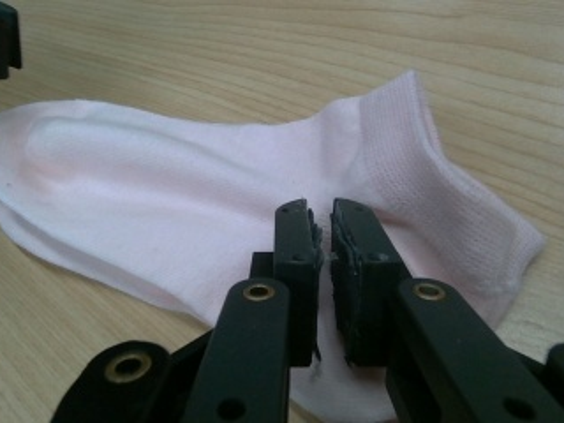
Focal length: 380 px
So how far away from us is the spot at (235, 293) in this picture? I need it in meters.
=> 0.069 metres
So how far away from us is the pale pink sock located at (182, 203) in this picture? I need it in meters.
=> 0.131 metres
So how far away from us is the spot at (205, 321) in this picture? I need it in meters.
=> 0.099 metres
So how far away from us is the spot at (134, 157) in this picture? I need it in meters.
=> 0.137 metres
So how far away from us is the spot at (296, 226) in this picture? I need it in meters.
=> 0.088 metres
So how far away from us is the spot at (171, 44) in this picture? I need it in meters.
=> 0.206 metres
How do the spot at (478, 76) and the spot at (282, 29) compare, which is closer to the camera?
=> The spot at (478, 76)
